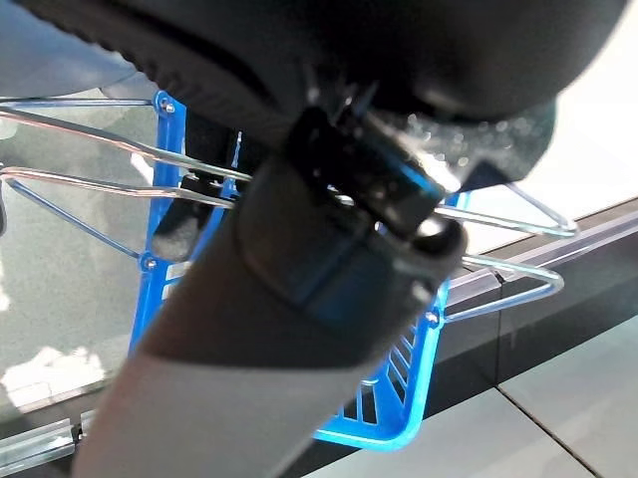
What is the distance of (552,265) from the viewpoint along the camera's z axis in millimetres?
640

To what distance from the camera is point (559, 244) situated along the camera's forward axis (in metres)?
0.678

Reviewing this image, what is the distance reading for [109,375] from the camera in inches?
22.02

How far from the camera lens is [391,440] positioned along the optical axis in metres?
0.275

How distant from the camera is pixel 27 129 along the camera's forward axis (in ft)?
1.393

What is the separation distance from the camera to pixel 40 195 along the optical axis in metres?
0.451

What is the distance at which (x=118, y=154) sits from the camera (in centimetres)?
46.4

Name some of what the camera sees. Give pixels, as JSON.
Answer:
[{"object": "handle wires", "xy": [115, 140]}]
